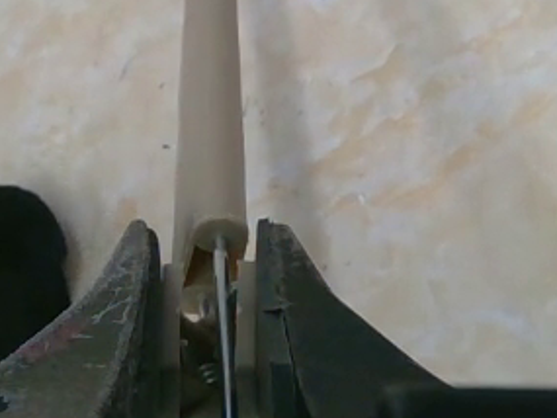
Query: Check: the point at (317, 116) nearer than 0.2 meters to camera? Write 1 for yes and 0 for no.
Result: 0
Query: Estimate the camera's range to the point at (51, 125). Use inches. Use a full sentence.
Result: The depth of the point at (51, 125) is 17.5 inches.
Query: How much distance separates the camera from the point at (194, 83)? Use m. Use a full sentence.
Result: The point at (194, 83) lies at roughly 0.173 meters from the camera.
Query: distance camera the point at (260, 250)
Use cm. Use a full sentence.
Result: The point at (260, 250) is at a depth of 12.6 centimeters.
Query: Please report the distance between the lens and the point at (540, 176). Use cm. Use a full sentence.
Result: In camera coordinates, the point at (540, 176) has a depth of 32.6 centimeters.
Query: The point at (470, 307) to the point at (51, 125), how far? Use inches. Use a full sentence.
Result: The point at (470, 307) and the point at (51, 125) sit about 9.5 inches from each other.
